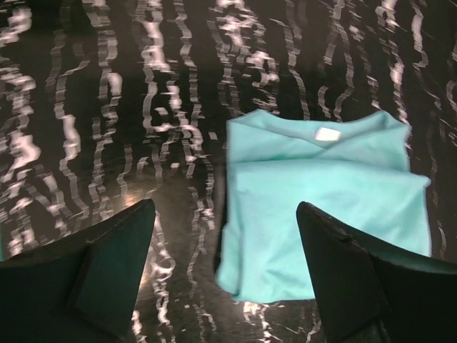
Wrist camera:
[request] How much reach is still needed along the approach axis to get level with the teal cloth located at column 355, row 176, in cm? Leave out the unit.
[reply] 13.7
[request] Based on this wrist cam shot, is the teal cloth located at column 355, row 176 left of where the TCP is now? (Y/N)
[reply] N
